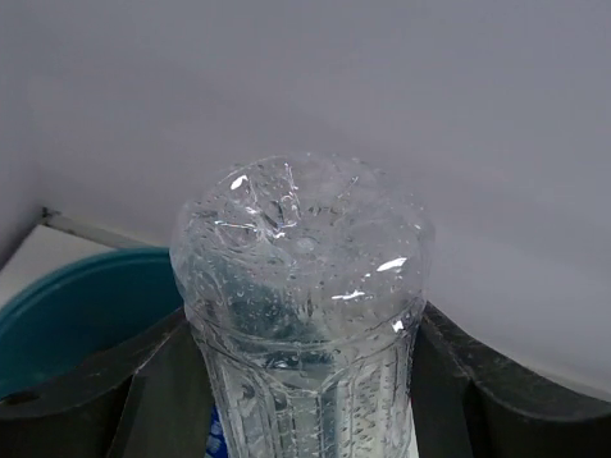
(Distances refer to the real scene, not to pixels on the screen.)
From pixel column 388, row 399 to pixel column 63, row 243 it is 68.3 cm.
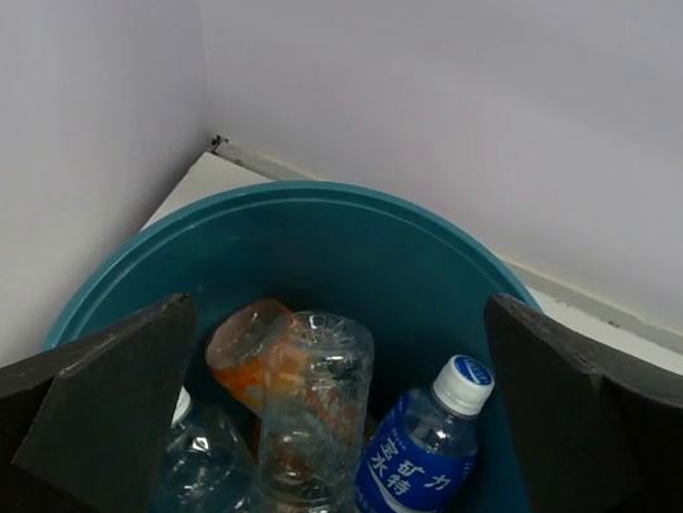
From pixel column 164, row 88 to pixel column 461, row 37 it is 31.7 cm.
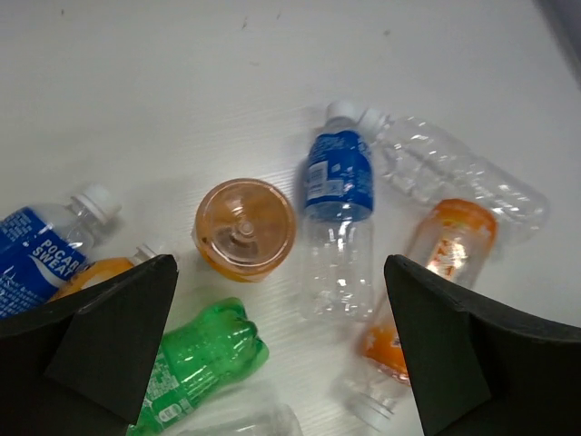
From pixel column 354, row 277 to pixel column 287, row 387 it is 11.3 cm.
